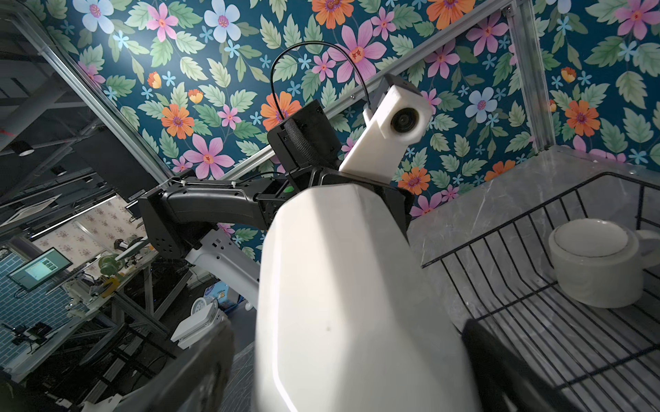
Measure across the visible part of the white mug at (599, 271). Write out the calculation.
Actual span ~ 10.9 cm
Edge pixels: (592, 305), (611, 221)
Span in the image = sqrt((611 - 592)**2 + (305 - 221)**2) = 86 px
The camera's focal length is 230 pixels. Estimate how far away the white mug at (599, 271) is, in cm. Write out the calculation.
Depth = focal length * actual span / span in the image = 230 * 10.9 / 86 = 29.2 cm
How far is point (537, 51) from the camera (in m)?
0.569
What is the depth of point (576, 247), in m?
0.307
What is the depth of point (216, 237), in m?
0.454
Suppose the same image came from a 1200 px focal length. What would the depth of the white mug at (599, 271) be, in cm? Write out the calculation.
Depth = focal length * actual span / span in the image = 1200 * 10.9 / 86 = 152.1 cm
